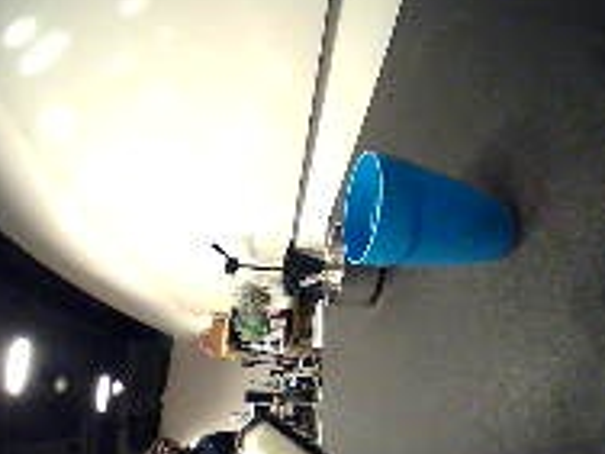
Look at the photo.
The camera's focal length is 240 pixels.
What's the range from the camera to point (432, 159)? Use m. Answer: 0.31 m.
What's the distance from my viewpoint to point (265, 397)? Use m. Answer: 4.09 m.
What depth would a depth sensor at the camera report for point (88, 336)? Use m. Answer: 2.95 m.
How far does point (304, 255) lie from the point of view of this shot? Use m. Answer: 1.36 m.
What's the camera's distance to point (291, 233)? Use m. Answer: 1.22 m.
Depth estimate for point (493, 259), please. Use m. Answer: 0.17 m.
What's the range from the camera to point (284, 223)? Use m. Answer: 1.16 m.
